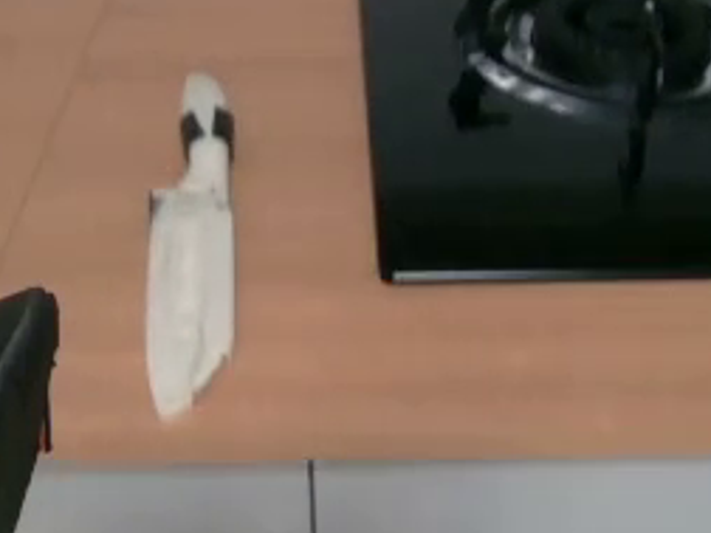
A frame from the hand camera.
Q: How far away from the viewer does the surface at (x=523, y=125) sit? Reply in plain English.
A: Relative to the camera, the surface at (x=523, y=125) sits at a depth of 0.583 m.
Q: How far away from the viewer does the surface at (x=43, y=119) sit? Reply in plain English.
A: Relative to the camera, the surface at (x=43, y=119) sits at a depth of 0.590 m.
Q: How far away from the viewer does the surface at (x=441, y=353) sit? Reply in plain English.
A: Relative to the camera, the surface at (x=441, y=353) sits at a depth of 0.448 m.
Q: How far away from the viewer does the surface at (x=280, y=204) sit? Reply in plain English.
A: Relative to the camera, the surface at (x=280, y=204) sits at a depth of 0.527 m.
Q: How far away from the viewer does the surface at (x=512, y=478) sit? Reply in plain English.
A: Relative to the camera, the surface at (x=512, y=478) sits at a depth of 0.433 m.
